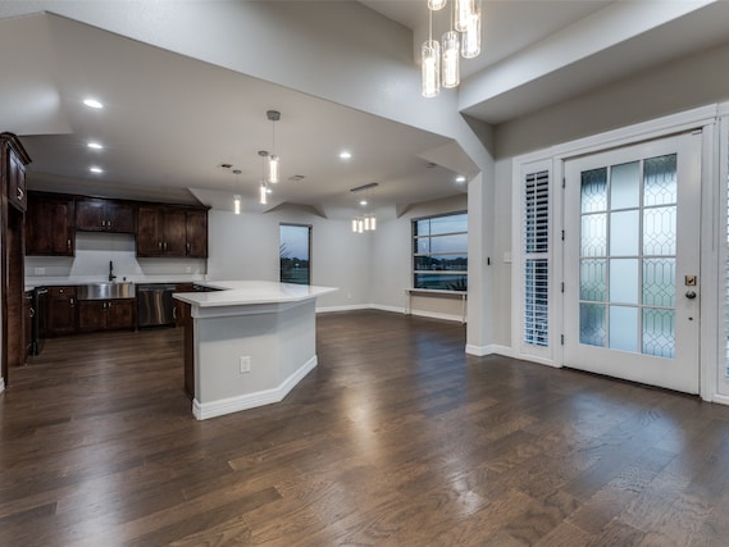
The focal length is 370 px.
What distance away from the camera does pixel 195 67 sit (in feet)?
8.50

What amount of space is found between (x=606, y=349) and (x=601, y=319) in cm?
29

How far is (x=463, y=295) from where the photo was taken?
7.38m

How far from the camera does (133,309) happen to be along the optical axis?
622 cm

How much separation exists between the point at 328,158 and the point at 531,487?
4.21 meters

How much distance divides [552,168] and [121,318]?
678 cm

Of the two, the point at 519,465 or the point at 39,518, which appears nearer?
the point at 39,518

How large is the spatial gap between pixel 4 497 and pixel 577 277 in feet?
15.4

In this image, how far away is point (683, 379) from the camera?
3.27 meters

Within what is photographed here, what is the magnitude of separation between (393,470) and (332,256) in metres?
7.47

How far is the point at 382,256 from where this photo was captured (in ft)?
31.7

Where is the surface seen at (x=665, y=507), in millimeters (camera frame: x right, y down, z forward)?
(1410, 1100, 1770)

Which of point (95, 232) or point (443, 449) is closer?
point (443, 449)

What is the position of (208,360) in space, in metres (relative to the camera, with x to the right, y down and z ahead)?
(-1.18, 0.65, 2.73)

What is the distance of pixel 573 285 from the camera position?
3992 millimetres

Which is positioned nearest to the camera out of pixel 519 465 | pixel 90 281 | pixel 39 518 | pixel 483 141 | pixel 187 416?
pixel 39 518

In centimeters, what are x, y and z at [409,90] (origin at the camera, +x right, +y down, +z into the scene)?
(44, -183, 369)

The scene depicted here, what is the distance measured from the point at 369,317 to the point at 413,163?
3.94 m

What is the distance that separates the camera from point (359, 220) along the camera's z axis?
6.51m

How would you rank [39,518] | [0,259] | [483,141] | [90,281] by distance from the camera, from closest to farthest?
1. [39,518]
2. [0,259]
3. [483,141]
4. [90,281]

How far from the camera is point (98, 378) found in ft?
11.9

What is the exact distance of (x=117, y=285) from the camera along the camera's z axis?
6.07 m

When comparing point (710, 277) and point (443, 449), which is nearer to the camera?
point (443, 449)
